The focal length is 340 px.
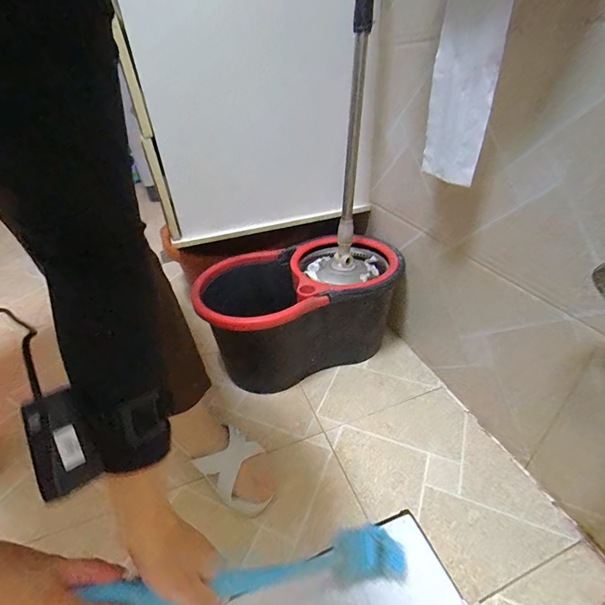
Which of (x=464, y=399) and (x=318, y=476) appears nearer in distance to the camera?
(x=318, y=476)

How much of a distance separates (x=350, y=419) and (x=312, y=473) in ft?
0.44

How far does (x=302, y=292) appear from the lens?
0.64 meters

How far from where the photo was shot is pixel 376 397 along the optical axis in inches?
28.06

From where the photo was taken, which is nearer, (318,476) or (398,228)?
(318,476)

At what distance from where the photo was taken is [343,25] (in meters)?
0.56

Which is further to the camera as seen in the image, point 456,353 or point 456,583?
point 456,353

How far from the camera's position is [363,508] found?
0.53 m

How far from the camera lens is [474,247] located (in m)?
0.57

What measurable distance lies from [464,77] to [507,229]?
0.721ft

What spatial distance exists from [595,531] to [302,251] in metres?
0.66

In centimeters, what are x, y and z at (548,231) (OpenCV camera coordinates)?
(32.0, -9.2, 44.9)

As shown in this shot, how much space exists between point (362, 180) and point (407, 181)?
0.15 metres

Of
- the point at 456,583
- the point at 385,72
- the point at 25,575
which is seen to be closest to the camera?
the point at 25,575

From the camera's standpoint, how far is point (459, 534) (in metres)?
0.50

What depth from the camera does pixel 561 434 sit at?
50.8cm

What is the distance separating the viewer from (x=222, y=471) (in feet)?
1.82

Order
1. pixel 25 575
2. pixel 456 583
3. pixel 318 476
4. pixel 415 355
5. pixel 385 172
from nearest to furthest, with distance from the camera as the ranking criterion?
1. pixel 25 575
2. pixel 456 583
3. pixel 318 476
4. pixel 385 172
5. pixel 415 355

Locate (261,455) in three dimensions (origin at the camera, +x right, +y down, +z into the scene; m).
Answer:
(-0.070, 0.261, 0.586)

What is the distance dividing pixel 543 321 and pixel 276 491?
469 millimetres

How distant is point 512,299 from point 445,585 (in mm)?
402

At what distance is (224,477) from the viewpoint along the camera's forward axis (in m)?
0.55

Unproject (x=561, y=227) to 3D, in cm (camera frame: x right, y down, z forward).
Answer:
(32.3, -9.4, 43.0)
